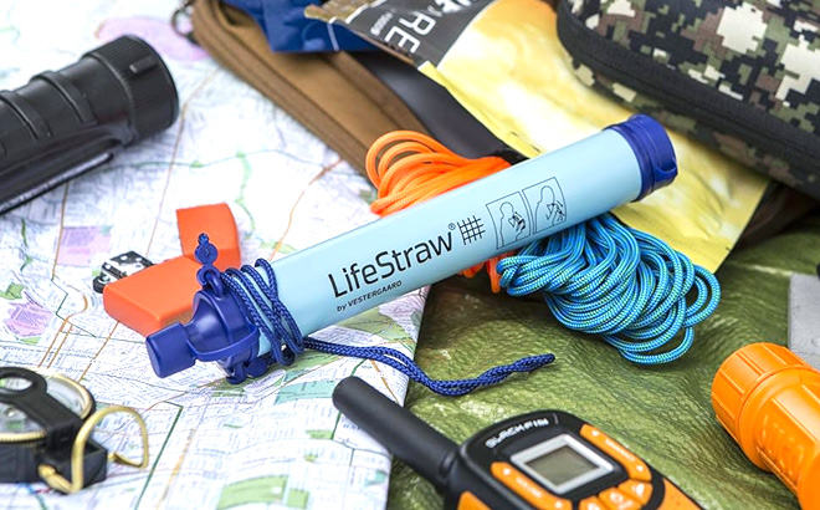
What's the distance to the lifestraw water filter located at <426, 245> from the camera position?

66.5 centimetres

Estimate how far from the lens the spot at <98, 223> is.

74.4 centimetres

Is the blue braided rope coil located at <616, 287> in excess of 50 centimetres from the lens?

yes

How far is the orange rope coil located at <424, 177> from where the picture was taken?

71.7 centimetres

